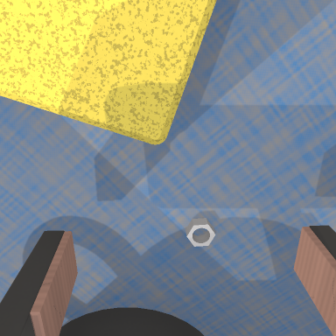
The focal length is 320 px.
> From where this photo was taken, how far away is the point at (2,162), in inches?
4.5
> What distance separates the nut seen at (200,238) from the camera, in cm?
12.7
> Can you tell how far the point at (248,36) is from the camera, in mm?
102
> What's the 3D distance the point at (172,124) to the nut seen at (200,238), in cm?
4.7
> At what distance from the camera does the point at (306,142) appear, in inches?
4.6
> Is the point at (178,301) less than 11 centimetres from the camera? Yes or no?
no
